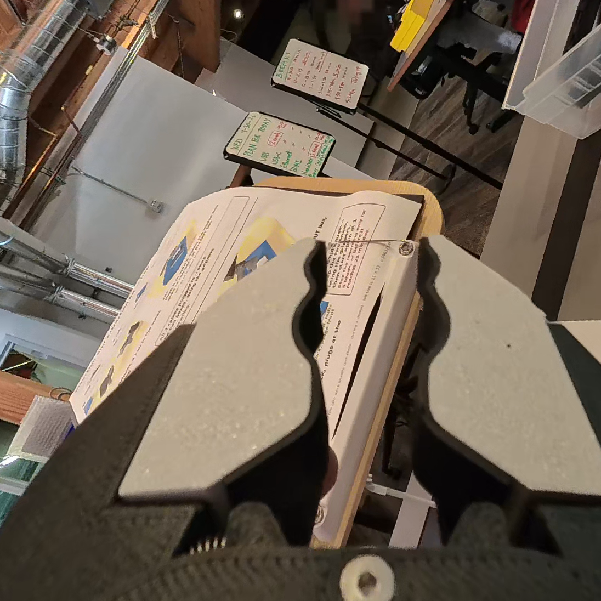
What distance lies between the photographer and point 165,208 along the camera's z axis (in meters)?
4.572

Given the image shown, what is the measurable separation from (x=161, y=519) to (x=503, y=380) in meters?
0.057

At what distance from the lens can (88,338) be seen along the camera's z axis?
3.810m

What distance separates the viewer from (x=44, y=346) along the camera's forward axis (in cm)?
374.1

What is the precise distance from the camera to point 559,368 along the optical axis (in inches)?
2.97

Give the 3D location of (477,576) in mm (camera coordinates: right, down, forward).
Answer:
(20, 31, 49)

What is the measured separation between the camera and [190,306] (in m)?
0.446

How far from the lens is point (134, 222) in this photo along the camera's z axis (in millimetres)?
4524

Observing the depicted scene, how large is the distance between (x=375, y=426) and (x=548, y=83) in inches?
14.25

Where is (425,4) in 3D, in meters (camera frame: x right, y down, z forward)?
(0.684, -1.607, 2.235)

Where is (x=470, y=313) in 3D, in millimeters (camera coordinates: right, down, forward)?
(37, 3, 90)

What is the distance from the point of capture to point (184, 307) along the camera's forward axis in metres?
0.452

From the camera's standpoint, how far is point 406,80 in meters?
2.799

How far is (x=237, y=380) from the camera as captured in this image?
0.271 feet
